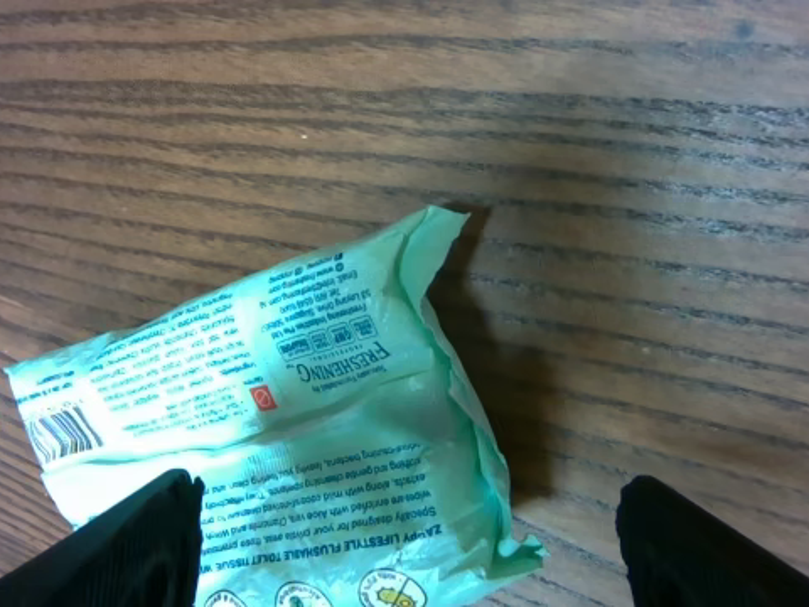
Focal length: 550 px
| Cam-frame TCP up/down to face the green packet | up |
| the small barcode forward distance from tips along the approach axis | 2.5 centimetres |
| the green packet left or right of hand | left |
